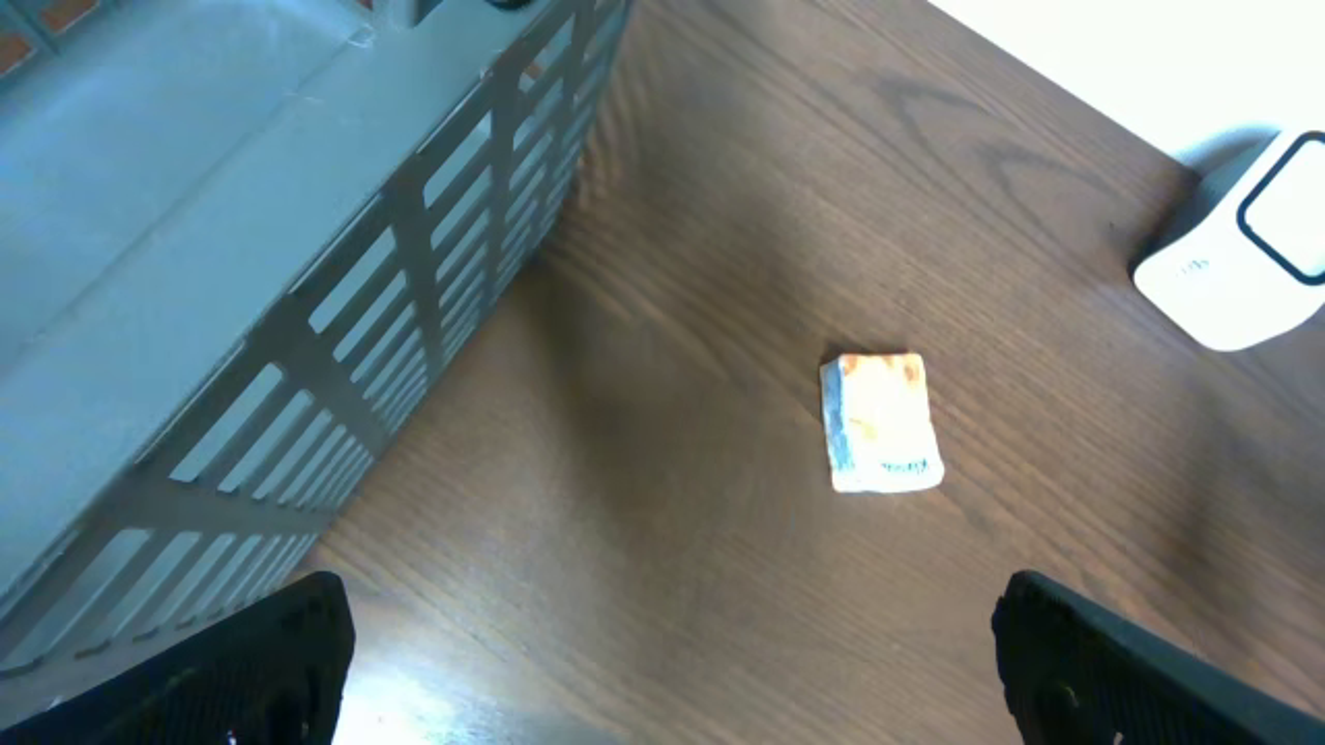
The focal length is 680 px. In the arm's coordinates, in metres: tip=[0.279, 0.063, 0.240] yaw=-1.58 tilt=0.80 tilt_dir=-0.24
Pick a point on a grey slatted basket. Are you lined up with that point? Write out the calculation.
Grey slatted basket: at (172, 530)
Spot straight below the gripper: (542, 598)
Gap right in the picture ≈ -0.091 m
Gap up in the picture ≈ 0.014 m
Picture right, in the arm's axes = (cos(yaw), sin(yaw)) = (cos(-1.58), sin(-1.58)) = (-0.009, -1.000)
Picture up, in the arm's axes = (-sin(yaw), cos(yaw)) = (1.000, -0.009)
Move = gap right × picture right + gap up × picture up = -0.091 × (-0.009, -1.000) + 0.014 × (1.000, -0.009) = (0.015, 0.091) m
Target = tip + move = (0.279, 0.063) + (0.015, 0.091) = (0.294, 0.154) m
Length of the move = √(0.015² + 0.091²) = 0.092 m
Lined up (within 0.02 m)? 0.092 ≥ 0.02, so no
